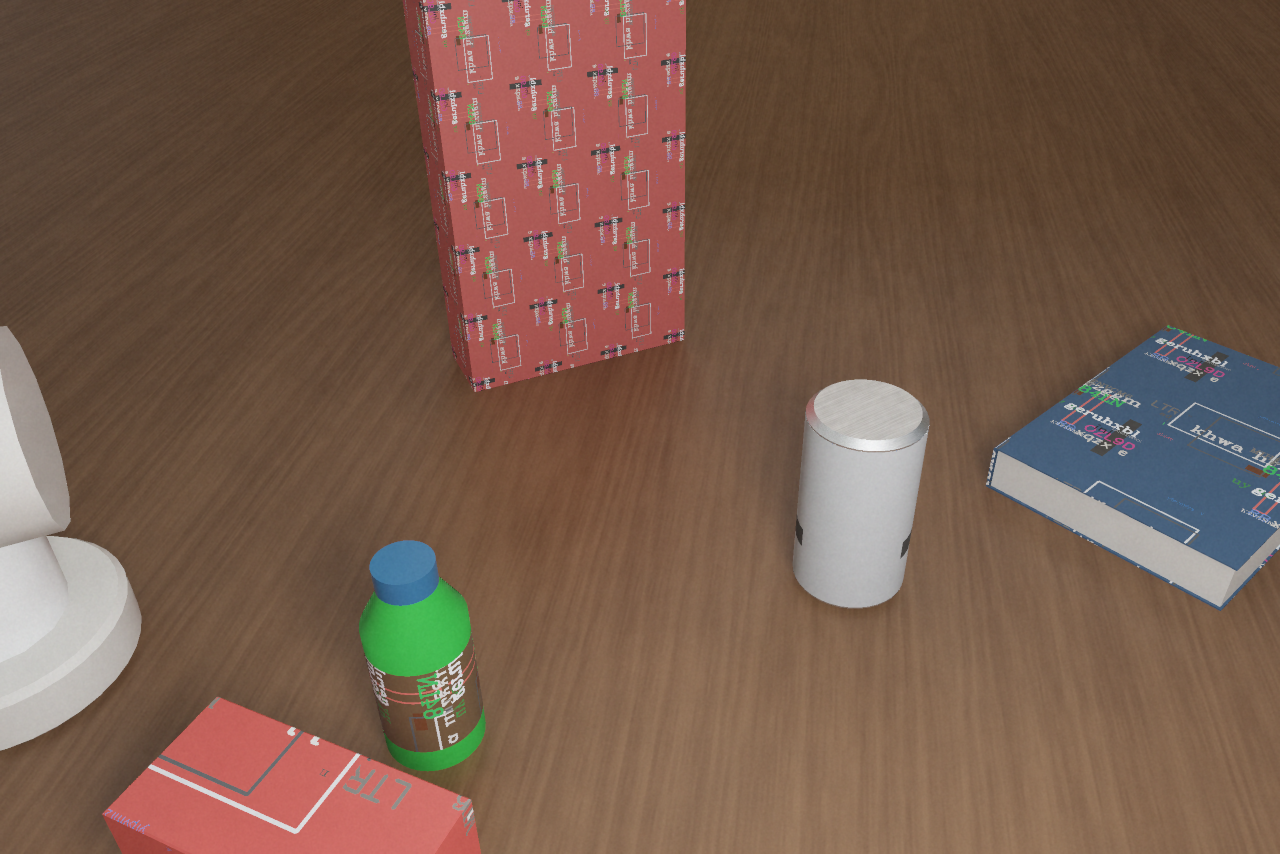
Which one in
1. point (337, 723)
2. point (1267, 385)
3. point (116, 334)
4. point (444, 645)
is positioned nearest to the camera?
point (444, 645)

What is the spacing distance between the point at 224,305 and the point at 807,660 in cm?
62.1

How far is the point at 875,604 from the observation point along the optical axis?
0.622 m

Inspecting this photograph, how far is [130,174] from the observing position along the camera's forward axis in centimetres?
119.3

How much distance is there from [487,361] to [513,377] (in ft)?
0.089

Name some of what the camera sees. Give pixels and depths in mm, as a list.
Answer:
- book (1161, 463): 680 mm

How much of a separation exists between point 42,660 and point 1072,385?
0.705m

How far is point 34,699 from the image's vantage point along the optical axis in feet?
1.795

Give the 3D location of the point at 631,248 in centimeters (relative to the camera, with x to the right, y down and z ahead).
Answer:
(-0.6, -13.5, 81.0)

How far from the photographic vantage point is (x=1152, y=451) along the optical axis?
2.266ft

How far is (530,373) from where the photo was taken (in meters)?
0.832

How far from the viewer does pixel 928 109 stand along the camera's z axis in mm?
1313

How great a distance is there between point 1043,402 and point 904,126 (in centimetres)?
58.0

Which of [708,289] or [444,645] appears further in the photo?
[708,289]

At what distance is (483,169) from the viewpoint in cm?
72.7

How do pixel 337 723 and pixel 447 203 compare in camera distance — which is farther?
pixel 447 203

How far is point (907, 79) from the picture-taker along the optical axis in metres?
1.408

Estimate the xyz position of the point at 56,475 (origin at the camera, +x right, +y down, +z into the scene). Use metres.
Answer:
(-0.306, 0.025, 0.562)
